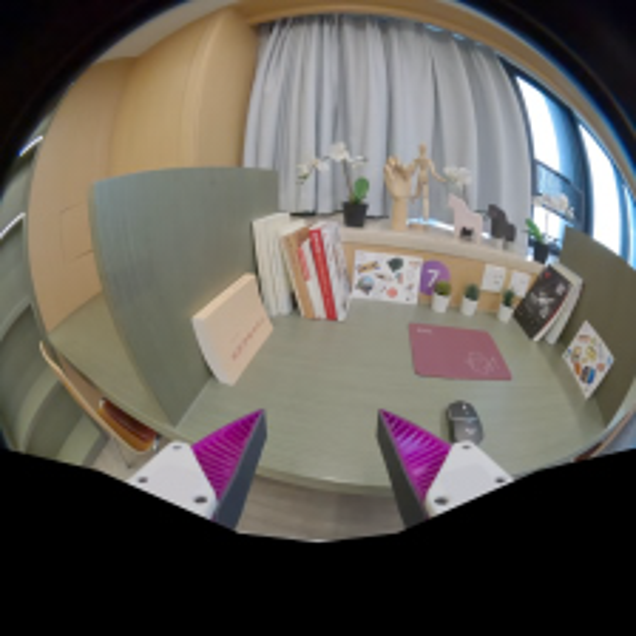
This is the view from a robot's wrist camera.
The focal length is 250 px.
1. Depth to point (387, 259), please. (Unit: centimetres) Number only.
73.7
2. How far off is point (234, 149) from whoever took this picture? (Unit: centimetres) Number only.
89.0
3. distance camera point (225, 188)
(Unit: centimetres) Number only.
44.3
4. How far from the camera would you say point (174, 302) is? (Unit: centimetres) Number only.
36.1
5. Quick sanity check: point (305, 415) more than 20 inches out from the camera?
no
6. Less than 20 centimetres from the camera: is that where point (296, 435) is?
no
